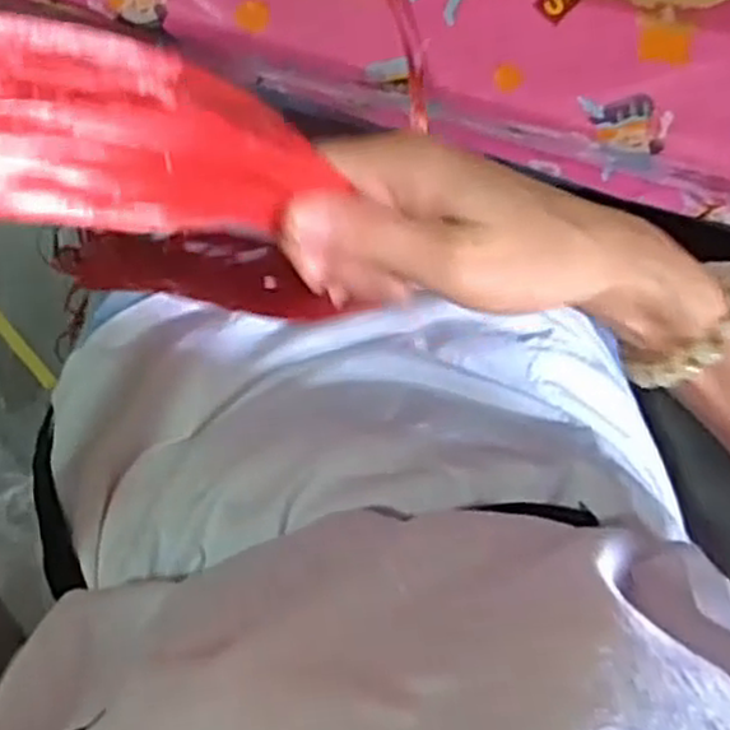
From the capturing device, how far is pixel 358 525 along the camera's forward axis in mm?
418

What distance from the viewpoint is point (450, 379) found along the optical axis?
56.8 cm

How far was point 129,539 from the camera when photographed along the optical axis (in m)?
0.478

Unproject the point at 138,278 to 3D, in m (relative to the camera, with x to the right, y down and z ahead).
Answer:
(-0.145, -0.055, 0.546)

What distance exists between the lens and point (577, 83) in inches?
17.35

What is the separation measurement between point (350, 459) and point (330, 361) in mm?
101

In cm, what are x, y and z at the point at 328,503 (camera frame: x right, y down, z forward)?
(-2.2, 6.5, 46.1)

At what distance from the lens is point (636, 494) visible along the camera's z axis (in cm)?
51.5

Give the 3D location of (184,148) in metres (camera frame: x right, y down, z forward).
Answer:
(-0.054, -0.064, 0.252)

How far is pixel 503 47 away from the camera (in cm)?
43.5

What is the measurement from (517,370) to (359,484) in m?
0.170

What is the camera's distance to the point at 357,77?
435 millimetres

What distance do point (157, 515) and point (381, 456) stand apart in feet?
0.397

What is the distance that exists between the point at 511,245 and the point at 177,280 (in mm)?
254

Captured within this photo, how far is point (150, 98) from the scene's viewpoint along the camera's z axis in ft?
0.786

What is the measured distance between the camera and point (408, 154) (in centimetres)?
30.1

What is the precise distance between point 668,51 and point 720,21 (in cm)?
2.6
